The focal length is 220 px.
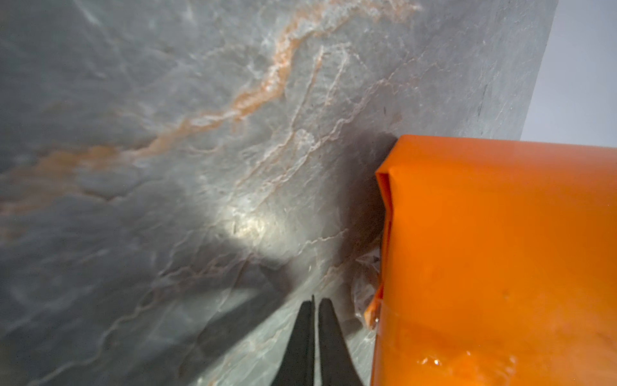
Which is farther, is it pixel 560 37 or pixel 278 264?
pixel 560 37

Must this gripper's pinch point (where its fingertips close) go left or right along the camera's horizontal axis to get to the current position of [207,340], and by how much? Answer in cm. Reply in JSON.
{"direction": "left", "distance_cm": 3.8}

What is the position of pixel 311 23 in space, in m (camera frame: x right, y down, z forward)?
(0.000, -0.056, 0.078)

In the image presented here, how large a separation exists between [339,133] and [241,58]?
5.0 centimetres

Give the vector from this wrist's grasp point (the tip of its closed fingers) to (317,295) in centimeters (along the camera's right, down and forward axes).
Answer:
(0.4, 0.3, 2.4)

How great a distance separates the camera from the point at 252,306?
9.1 cm

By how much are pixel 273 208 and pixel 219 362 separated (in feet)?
0.20

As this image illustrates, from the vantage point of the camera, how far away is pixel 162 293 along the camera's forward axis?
66 mm

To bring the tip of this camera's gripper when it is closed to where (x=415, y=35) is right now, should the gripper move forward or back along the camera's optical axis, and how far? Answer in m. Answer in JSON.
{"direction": "forward", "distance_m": 0.028}

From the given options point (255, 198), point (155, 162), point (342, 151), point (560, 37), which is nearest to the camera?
point (155, 162)

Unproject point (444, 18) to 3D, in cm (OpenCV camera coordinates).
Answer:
(8.4, -10.2, 13.9)

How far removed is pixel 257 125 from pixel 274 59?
0.02 meters

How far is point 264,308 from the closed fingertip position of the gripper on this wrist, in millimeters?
20

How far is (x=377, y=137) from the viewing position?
0.395ft

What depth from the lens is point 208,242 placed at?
0.236ft

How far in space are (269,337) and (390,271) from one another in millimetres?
63

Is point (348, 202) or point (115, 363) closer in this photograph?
point (115, 363)

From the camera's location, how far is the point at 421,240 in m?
0.08

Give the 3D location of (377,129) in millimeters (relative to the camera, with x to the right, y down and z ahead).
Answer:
(35, -31, 118)

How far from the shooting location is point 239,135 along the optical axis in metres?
0.07

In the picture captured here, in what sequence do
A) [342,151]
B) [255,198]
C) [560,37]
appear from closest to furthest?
[255,198]
[342,151]
[560,37]

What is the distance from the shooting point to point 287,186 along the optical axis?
0.09 meters

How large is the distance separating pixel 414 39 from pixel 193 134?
0.13m

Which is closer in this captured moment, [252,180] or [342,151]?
[252,180]

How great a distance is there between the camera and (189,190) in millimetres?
65

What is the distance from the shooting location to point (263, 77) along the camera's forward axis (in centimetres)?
7.1

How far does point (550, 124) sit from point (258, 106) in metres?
0.64
